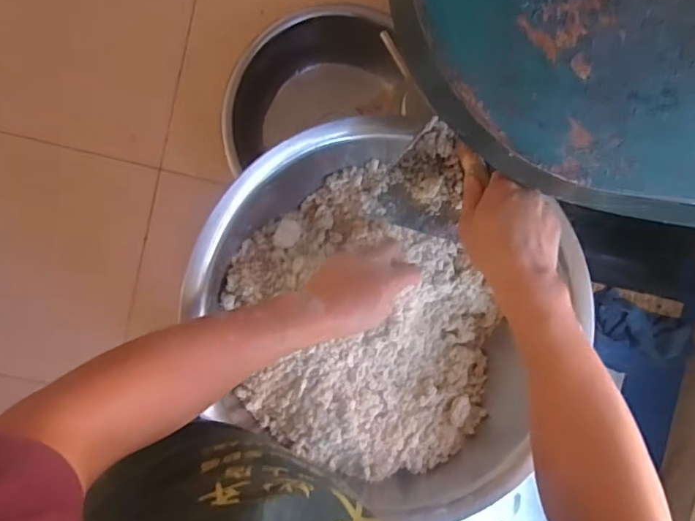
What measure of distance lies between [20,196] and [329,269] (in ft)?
3.872

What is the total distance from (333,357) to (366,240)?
154mm

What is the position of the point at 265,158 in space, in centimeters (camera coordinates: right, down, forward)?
(-8.8, -11.1, 58.8)

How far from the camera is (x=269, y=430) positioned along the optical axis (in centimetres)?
63.5

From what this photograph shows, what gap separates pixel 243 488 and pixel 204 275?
26.3 cm

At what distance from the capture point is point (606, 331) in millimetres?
939

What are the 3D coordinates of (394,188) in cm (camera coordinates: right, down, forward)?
(5.0, -7.6, 56.7)

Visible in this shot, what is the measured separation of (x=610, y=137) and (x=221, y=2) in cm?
130.1

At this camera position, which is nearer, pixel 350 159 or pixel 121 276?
pixel 350 159

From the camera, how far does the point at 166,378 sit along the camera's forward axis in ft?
1.338

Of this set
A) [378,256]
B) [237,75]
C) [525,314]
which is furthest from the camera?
[237,75]

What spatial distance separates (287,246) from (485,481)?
358 mm

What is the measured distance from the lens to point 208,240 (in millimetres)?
584

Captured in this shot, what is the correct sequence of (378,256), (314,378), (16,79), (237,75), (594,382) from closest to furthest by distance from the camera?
(594,382) → (378,256) → (314,378) → (237,75) → (16,79)

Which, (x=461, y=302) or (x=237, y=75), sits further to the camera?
(x=237, y=75)

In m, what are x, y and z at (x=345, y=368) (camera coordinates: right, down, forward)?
(-0.002, 0.128, 0.635)

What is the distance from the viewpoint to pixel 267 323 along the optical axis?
18.76 inches

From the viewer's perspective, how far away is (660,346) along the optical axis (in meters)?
0.941

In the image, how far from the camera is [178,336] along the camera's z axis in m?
0.430

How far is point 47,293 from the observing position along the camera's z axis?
145.8 cm

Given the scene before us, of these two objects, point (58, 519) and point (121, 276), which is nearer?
point (58, 519)

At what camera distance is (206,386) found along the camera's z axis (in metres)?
0.437

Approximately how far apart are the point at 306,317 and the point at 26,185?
1.204 meters
